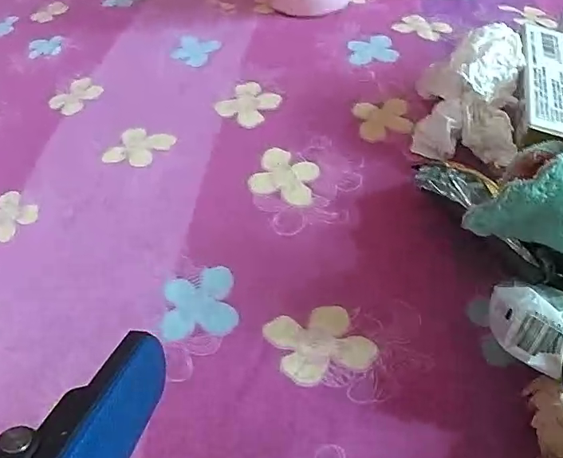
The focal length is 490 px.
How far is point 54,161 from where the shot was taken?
27.9cm

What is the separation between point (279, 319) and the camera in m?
0.21

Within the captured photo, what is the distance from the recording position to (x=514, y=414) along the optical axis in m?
0.17

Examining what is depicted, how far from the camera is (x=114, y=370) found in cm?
9.8

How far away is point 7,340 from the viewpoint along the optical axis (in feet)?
0.68

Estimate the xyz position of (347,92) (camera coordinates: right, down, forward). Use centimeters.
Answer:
(4.0, -8.4, 29.5)

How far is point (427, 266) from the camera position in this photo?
0.709ft

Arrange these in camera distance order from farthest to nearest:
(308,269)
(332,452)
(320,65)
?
(320,65), (308,269), (332,452)

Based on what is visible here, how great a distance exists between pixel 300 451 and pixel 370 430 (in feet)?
0.09

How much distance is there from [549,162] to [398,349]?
0.10 metres

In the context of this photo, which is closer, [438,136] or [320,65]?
[438,136]

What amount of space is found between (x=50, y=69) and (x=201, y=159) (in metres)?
0.18

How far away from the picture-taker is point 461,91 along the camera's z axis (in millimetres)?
229

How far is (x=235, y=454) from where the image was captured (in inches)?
6.83

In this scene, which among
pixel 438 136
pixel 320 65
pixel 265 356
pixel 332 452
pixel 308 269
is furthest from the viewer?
pixel 320 65

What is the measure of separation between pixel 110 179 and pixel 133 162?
0.02m

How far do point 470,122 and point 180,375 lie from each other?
18.4 cm

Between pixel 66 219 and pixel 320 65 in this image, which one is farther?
pixel 320 65

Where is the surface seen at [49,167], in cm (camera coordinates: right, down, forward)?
(-14.5, -3.5, 27.6)

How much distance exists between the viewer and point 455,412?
0.17 metres

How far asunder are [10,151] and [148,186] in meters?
0.12

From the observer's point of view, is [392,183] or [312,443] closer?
[312,443]

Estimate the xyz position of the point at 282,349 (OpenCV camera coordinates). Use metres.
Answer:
(0.000, 0.050, 0.199)
